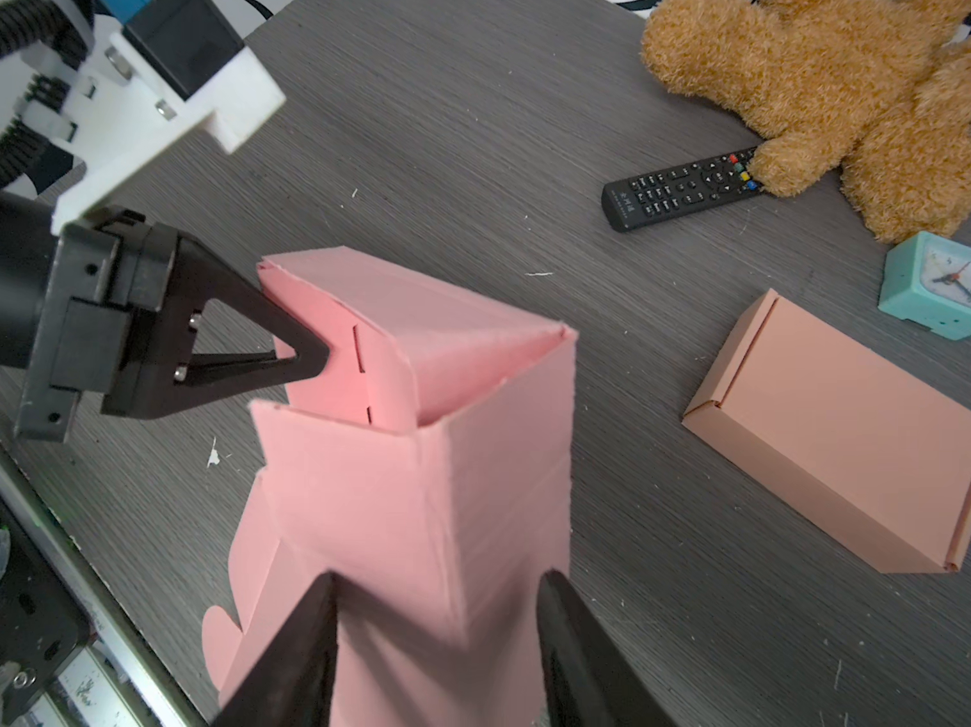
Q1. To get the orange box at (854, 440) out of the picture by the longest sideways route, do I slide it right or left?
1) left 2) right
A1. 1

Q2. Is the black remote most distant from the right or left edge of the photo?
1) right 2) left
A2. 2

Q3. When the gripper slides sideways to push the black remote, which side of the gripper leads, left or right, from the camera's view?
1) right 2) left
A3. 1

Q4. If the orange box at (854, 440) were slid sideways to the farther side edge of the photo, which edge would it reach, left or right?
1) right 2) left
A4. 2

